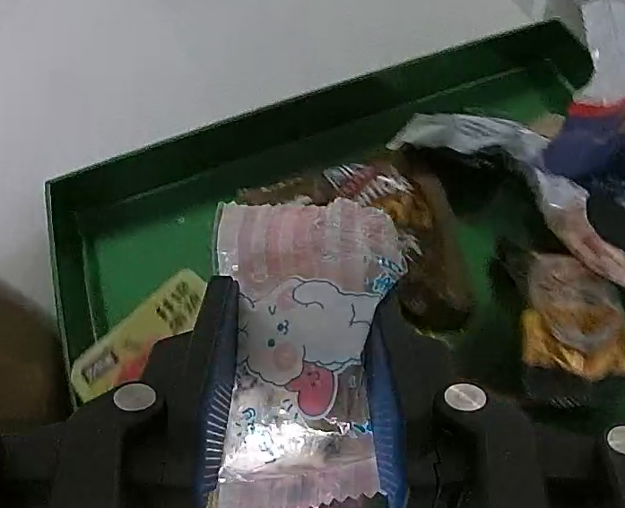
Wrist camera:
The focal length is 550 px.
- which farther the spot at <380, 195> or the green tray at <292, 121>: green tray at <292, 121>
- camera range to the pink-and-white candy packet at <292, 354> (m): 0.106
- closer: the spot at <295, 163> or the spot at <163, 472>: spot at <163, 472>
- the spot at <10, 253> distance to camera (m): 0.273
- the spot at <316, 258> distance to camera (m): 0.120
